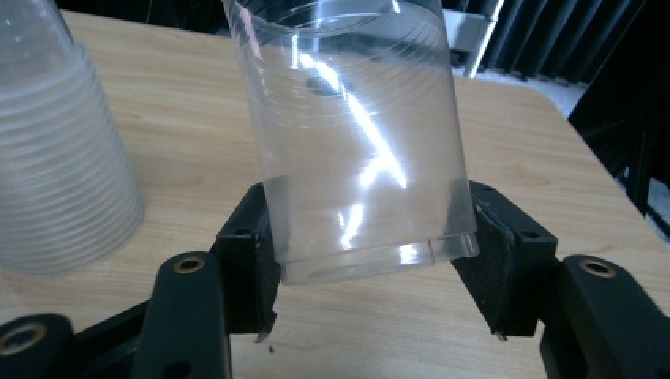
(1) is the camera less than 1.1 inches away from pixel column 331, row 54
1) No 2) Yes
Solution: 1
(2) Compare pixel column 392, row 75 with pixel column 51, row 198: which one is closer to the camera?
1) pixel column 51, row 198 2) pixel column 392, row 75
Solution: 2
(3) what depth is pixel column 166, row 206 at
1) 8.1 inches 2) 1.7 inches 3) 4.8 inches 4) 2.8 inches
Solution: 1
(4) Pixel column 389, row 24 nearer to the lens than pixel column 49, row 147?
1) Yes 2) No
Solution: 1
